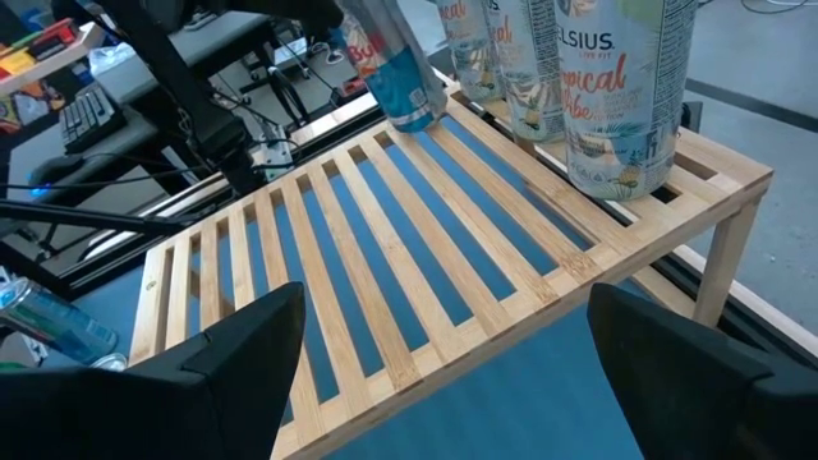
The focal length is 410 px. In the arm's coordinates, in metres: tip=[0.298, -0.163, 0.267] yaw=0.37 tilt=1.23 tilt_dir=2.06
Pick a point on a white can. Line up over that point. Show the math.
White can: pixel (623, 36)
Going straight down, the gripper lands at: (511, 443)
Error right in the image ~ 0.082 m
Error up in the image ~ 0.110 m
Image right, in the arm's axes = (cos(yaw), sin(yaw)) = (cos(0.37), sin(0.37)) = (0.932, 0.362)
Image up, in the arm's axes = (-sin(yaw), cos(yaw)) = (-0.362, 0.932)
Move = error right * image right + error up * image up = 0.082 * (0.932, 0.362) + 0.110 * (-0.362, 0.932) = (0.037, 0.132) m
New position = tip + move = (0.298, -0.163) + (0.037, 0.132) = (0.335, -0.031) m
Length of the move = sqrt(0.037**2 + 0.132**2) = 0.137 m
Lined up before the move (within 0.02 m)? 0.137 >= 0.02, so no
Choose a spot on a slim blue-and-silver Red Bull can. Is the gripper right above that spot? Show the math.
Slim blue-and-silver Red Bull can: pixel (385, 51)
Going straight down, the gripper lands at: (511, 443)
Error right in the image ~ -0.034 m
Error up in the image ~ 0.238 m
Image right, in the arm's axes = (cos(yaw), sin(yaw)) = (cos(0.37), sin(0.37)) = (0.932, 0.362)
Image up, in the arm's axes = (-sin(yaw), cos(yaw)) = (-0.362, 0.932)
Move = error right * image right + error up * image up = -0.034 * (0.932, 0.362) + 0.238 * (-0.362, 0.932) = (-0.118, 0.210) m
New position = tip + move = (0.298, -0.163) + (-0.118, 0.210) = (0.180, 0.047) m
Length of the move = sqrt((-0.118)**2 + 0.210**2) = 0.241 m
Lined up (within 0.02 m)? 0.241 >= 0.02, so no
